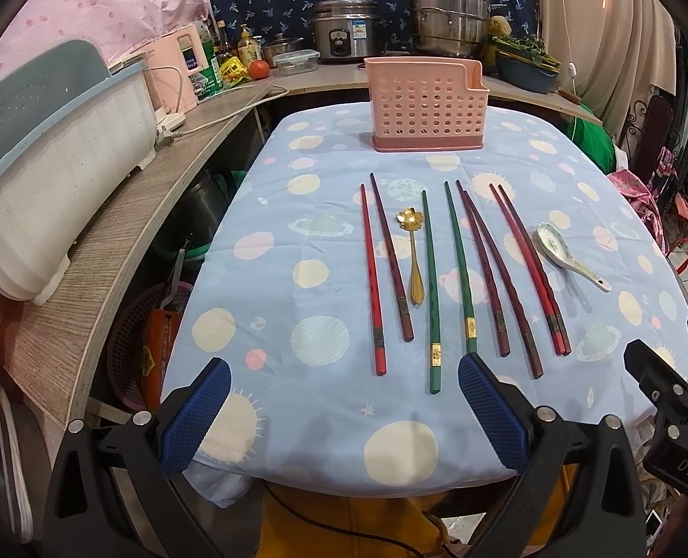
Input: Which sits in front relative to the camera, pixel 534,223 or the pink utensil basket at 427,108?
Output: pixel 534,223
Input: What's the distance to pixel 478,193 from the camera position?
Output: 316 millimetres
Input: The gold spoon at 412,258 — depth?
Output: 266 millimetres
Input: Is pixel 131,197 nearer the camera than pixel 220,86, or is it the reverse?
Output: pixel 131,197
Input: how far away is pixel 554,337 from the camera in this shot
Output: 192 millimetres
